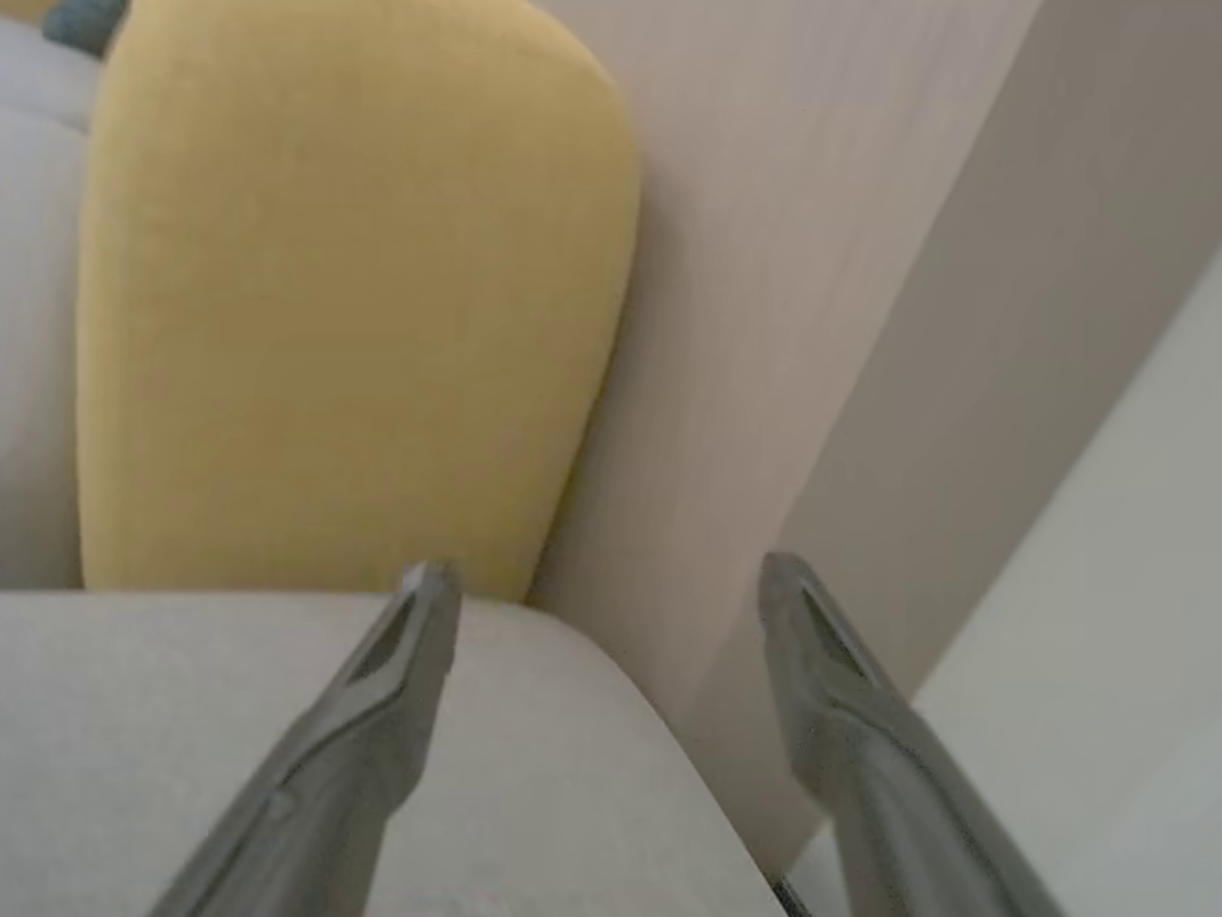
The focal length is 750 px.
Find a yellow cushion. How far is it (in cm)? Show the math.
Position in the image: (364, 180)
Endpoints: (82, 252), (626, 272)
Apparent size = sqrt((626 - 82)^2 + (272 - 252)^2) = 544 px
Real size ≈ 29.0 cm
Depth = focal length * real size / apparent size = 750 * 29.0 / 544 = 40.0 cm
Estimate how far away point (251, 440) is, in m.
0.411
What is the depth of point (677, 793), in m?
0.368
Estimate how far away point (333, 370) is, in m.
0.403
